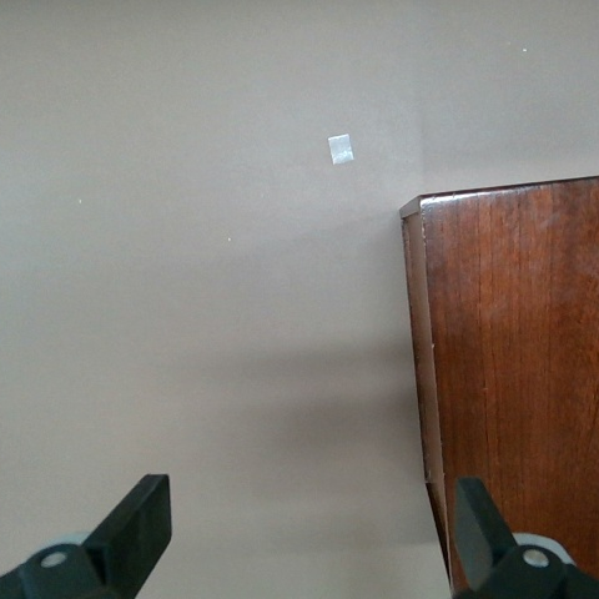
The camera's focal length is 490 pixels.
jaw tip to the box at x=590, y=374 distance	283mm
